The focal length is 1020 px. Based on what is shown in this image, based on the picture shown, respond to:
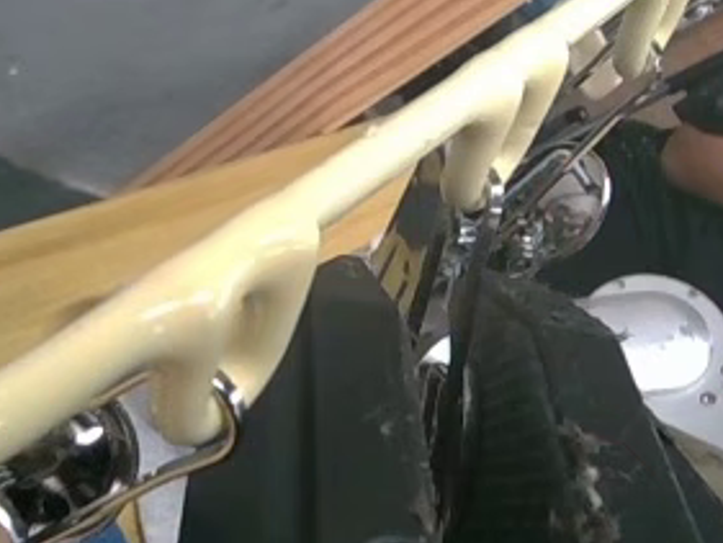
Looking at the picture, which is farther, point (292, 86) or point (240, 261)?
point (292, 86)

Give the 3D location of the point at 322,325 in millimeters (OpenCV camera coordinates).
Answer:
(-3, 4, 75)

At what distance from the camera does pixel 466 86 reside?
8.2 centimetres

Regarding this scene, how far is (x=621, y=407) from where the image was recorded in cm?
7.1

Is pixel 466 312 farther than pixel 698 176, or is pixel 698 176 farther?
pixel 698 176

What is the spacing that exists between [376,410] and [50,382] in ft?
0.070

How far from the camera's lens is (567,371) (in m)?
0.073

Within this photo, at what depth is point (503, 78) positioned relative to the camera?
3.27 inches

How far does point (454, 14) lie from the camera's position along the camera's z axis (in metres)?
0.565

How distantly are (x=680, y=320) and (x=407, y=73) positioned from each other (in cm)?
26.8

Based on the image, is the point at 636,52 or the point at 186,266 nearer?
the point at 186,266

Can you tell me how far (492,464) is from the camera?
0.075 m

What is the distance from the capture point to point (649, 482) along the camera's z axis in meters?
0.066

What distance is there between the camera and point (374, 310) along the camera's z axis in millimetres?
78

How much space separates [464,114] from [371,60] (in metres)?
0.540

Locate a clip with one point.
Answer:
[68, 485]

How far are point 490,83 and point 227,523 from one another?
41 millimetres

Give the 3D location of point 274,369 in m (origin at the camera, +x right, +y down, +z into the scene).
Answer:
(-0.006, 0.007, 0.071)
